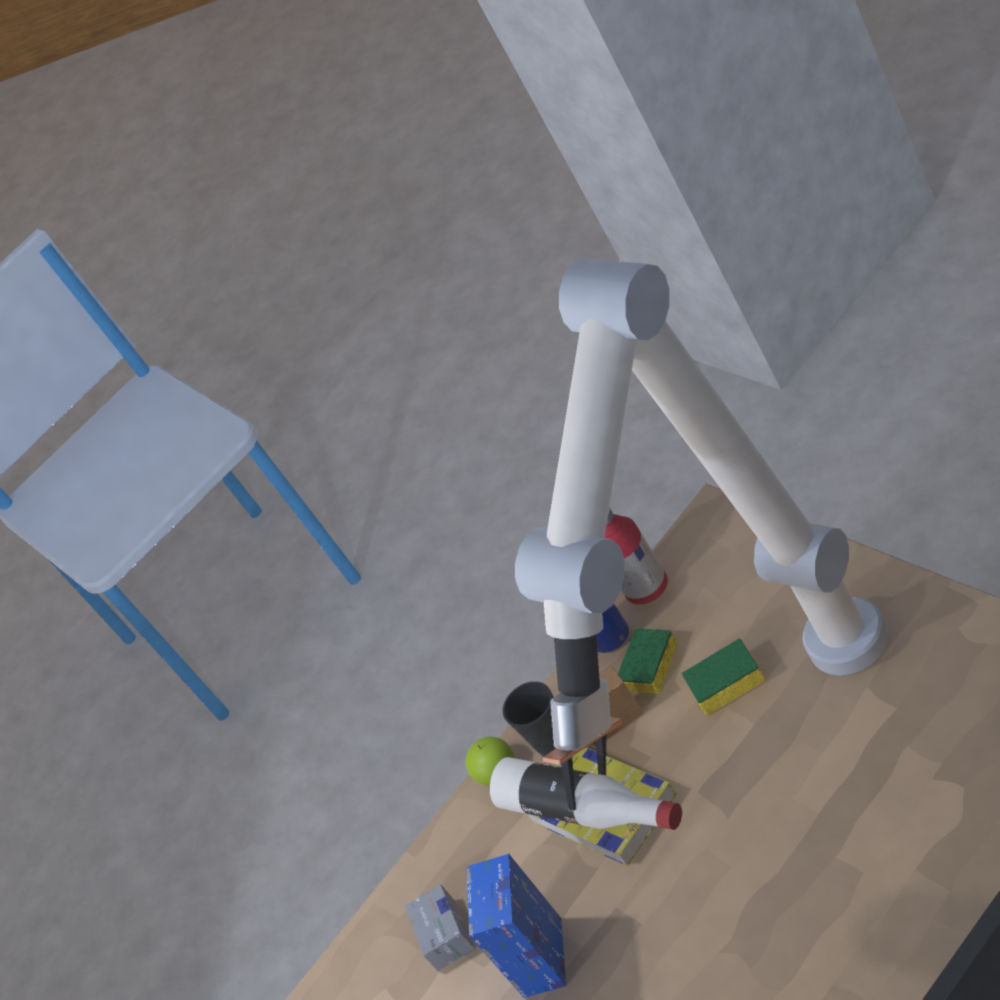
> Hey, which is nearer the camera, point (745, 686) or point (422, 53)?
point (745, 686)
> How do point (36, 947) and the cup at (531, 715) compare, which is closer to the camera?
cup at (531, 715)
> Measure the box at (515, 926) to the bottle at (590, 797), straight line. I need it in feet. A rough figure will do.
1
